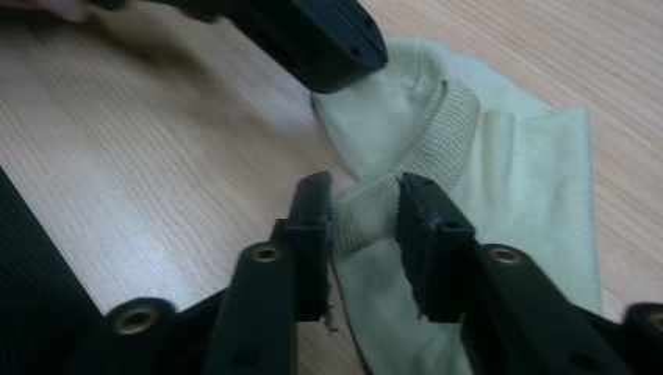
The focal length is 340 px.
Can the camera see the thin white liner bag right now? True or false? false
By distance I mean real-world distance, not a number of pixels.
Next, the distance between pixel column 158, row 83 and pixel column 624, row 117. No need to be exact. 187 millimeters
